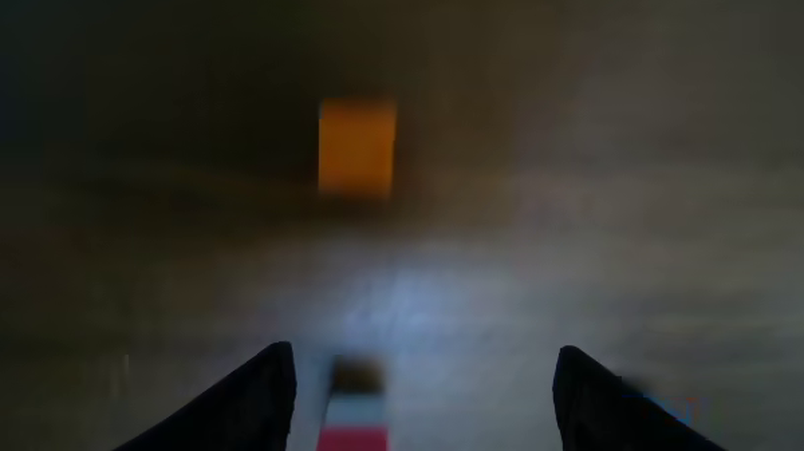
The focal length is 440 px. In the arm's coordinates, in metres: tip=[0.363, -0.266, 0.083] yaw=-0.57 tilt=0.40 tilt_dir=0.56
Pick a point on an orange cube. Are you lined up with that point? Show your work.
Orange cube: at (358, 146)
Spot straight below the gripper: (396, 271)
Gap right in the image ≈ -0.015 m
Gap up in the image ≈ 0.051 m
Image right, in the arm's axes = (cos(yaw), sin(yaw)) = (cos(-0.57), sin(-0.57)) = (0.842, -0.540)
Image up, in the arm's axes = (-sin(yaw), cos(yaw)) = (0.540, 0.842)
Move = gap right * image right + gap up * image up = -0.015 * (0.842, -0.540) + 0.051 * (0.540, 0.842) = (0.015, 0.051) m
Target = tip + move = (0.363, -0.266) + (0.015, 0.051) = (0.378, -0.215) m
Length of the move = sqrt(0.015^2 + 0.051^2) = 0.053 m
Lined up (within 0.02 m)? 0.053 >= 0.02, so no
